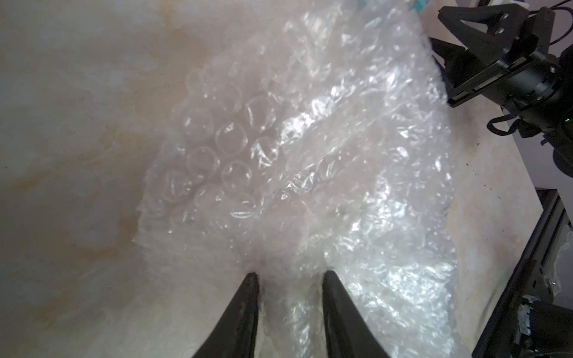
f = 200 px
1. By what amount is pixel (493,173) deeper than pixel (110,133)?
[A] 4.4 inches [B] 2.4 inches [C] 8.1 inches
C
2. quick q: pixel (81,122) under 10 inches from the cam?
[A] No [B] Yes
B
3. Depth estimate for pixel (116,181), please.
[A] 5.2 inches [B] 1.3 inches [C] 3.3 inches [D] 2.1 inches
A
4. how far between pixel (205,34) and pixel (116,181)
[A] 3.1 inches [B] 5.1 inches [C] 1.9 inches [D] 1.1 inches
B
5. Pixel (205,34) — depth?
[A] 3.3 inches [B] 6.7 inches
B
